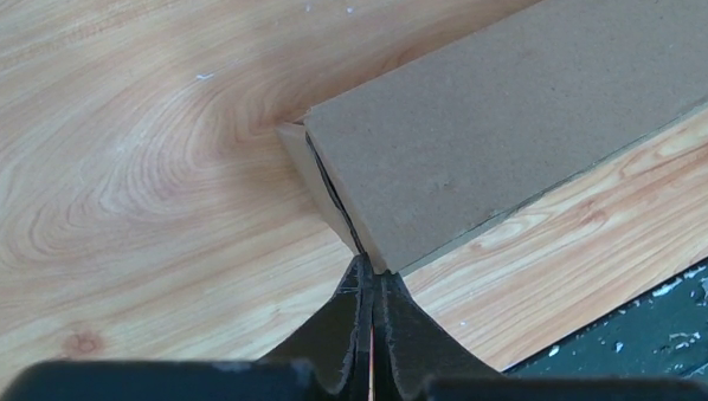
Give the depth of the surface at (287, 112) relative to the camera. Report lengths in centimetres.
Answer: 22.5 cm.
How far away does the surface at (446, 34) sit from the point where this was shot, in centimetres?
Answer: 23.5 cm.
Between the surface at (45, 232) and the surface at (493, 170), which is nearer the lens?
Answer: The surface at (493, 170).
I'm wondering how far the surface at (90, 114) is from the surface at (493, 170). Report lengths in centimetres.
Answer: 16.4 cm.
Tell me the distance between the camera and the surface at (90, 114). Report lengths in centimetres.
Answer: 20.8 cm.
